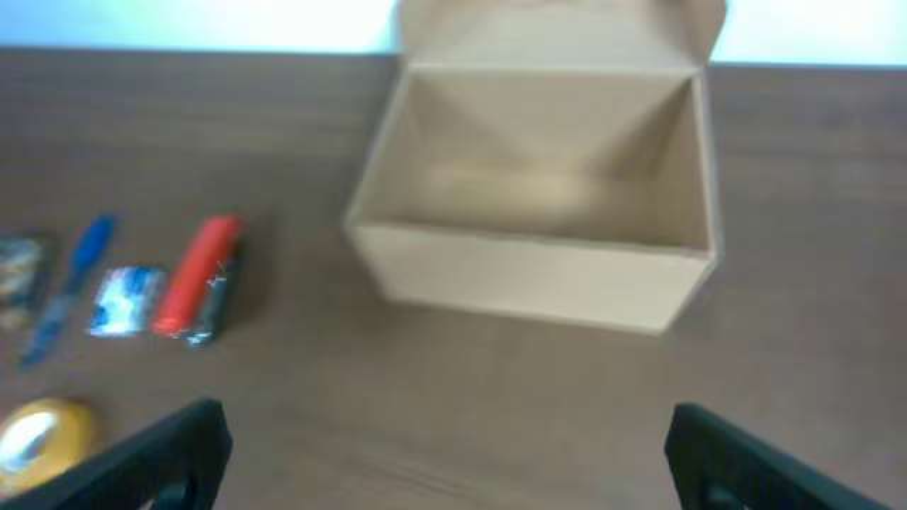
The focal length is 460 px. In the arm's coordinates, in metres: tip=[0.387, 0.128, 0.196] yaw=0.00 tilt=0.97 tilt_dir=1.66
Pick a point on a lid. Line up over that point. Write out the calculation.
Lid: pixel (527, 34)
Where the gripper would land: (493, 488)
Offset right in the image ≈ 0.041 m
Offset up in the image ≈ 0.279 m
Image right, in the arm's axes = (cos(yaw), sin(yaw)) = (cos(0.00), sin(0.00)) = (1.000, 0.000)
Image up, in the arm's axes = (-sin(yaw), cos(yaw)) = (0.000, 1.000)
Move = offset right × image right + offset up × image up = 0.041 × (1.000, 0.000) + 0.279 × (0.000, 1.000) = (0.041, 0.279) m
Goal = tip + move = (0.387, 0.128) + (0.041, 0.279) = (0.428, 0.407) m
Length of the move = √(0.041² + 0.279²) = 0.282 m
Lined up before moving (within 0.02 m)? 0.282 ≥ 0.02, so no
